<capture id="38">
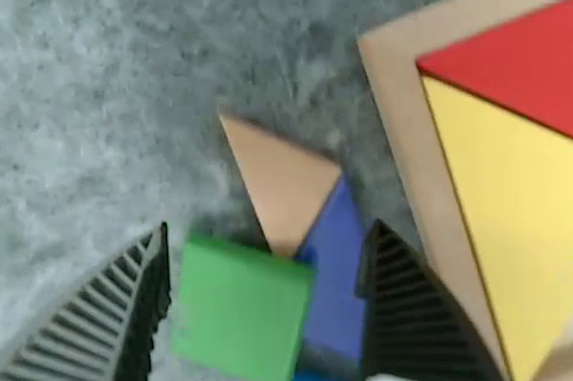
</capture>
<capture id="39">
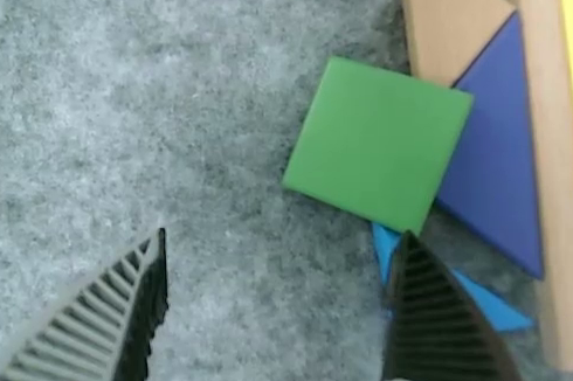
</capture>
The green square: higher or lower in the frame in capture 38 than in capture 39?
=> lower
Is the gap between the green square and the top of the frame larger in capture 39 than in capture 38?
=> no
